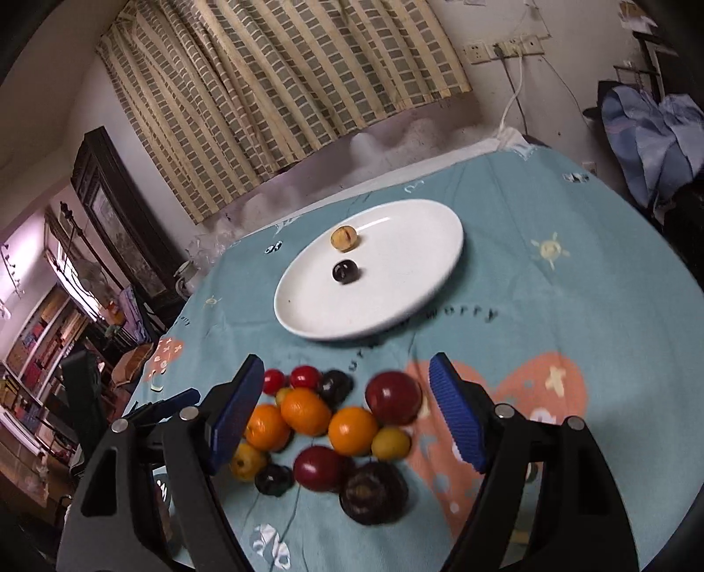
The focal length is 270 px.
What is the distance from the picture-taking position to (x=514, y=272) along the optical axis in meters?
0.226

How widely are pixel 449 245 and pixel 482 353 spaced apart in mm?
142

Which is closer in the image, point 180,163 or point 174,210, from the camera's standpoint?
point 180,163

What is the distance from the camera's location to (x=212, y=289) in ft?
1.974

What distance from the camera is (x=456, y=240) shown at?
0.272 m

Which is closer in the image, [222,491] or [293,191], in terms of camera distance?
[222,491]

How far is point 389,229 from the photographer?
393 millimetres

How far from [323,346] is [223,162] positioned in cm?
120.0

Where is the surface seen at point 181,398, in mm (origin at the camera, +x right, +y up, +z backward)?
(-187, -124, -242)

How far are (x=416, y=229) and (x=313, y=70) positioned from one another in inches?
35.49

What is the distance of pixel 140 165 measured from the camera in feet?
3.848

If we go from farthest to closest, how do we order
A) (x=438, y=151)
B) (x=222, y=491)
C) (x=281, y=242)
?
(x=438, y=151)
(x=281, y=242)
(x=222, y=491)

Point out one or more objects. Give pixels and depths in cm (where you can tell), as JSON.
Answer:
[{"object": "dark cabinet", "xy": [119, 220]}, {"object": "tan fruit", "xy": [344, 238], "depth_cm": 40.0}, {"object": "dark plum", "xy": [346, 269], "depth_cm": 34.2}, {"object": "white plate", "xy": [409, 247], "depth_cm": 34.7}]

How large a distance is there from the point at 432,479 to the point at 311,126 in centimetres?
103.9

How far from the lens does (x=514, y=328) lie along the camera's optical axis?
0.189 meters

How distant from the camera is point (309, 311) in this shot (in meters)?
0.347

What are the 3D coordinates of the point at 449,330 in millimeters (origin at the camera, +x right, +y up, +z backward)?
(91, -38, -229)

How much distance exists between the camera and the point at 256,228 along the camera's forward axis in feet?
4.491
